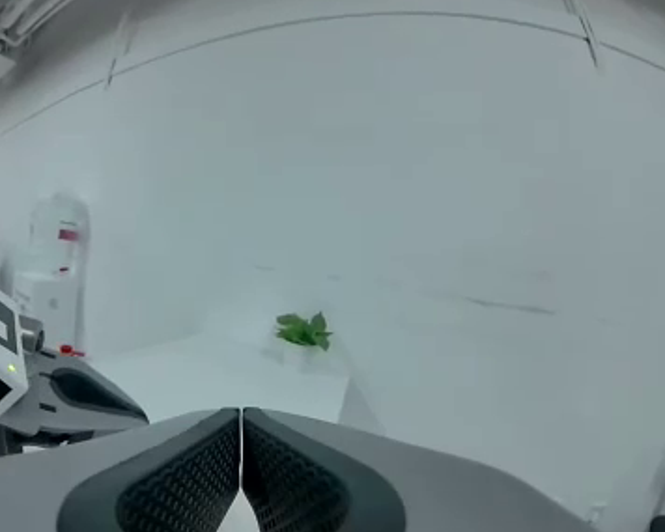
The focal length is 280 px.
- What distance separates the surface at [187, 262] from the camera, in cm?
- The depth is 103.9 cm.
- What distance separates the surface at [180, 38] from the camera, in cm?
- The depth is 108.9 cm.
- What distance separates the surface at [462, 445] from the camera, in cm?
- The depth is 87.0 cm.
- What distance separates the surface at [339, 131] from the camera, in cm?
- The depth is 96.4 cm.
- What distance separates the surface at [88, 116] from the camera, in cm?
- The depth is 117.9 cm.
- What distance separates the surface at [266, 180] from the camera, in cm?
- The depth is 99.7 cm.
